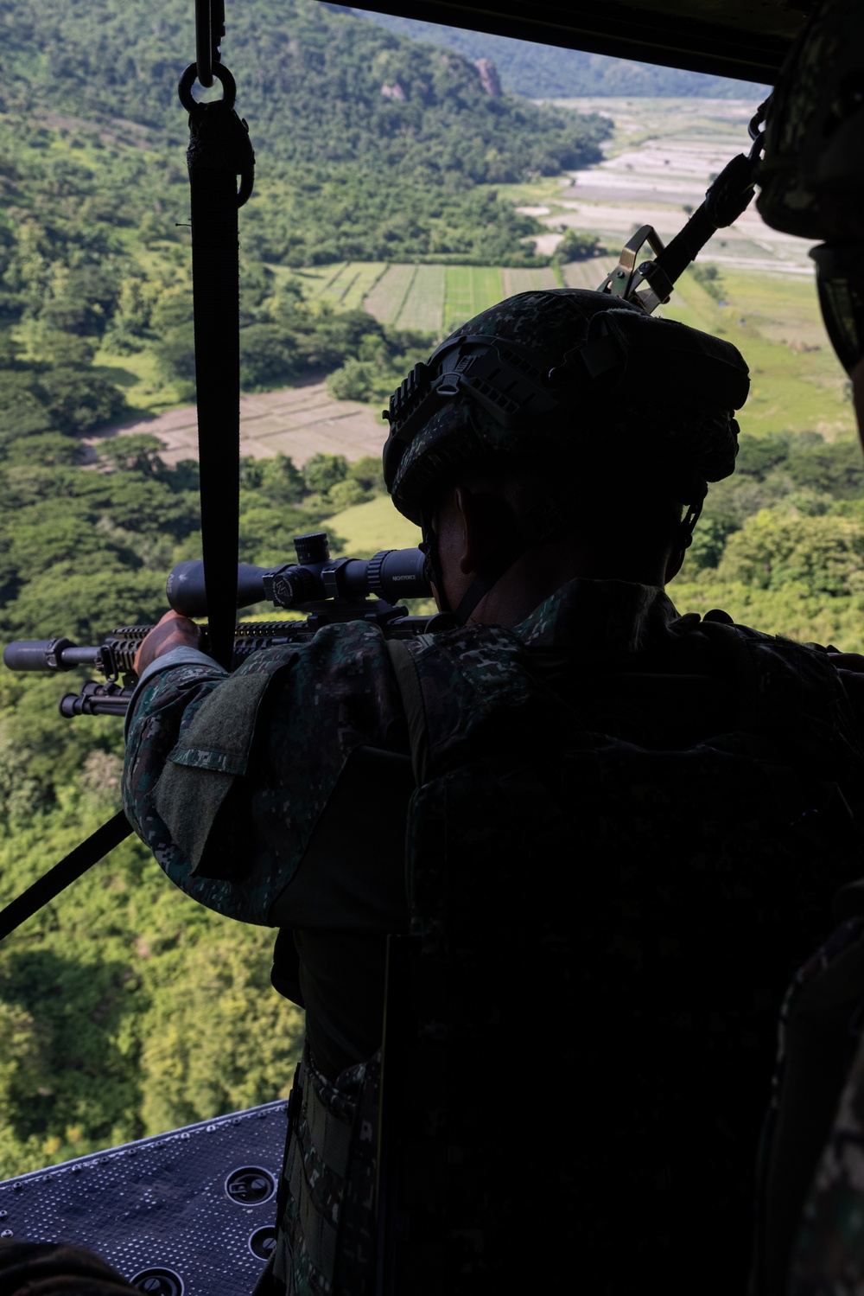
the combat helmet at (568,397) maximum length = 0.270 meters.
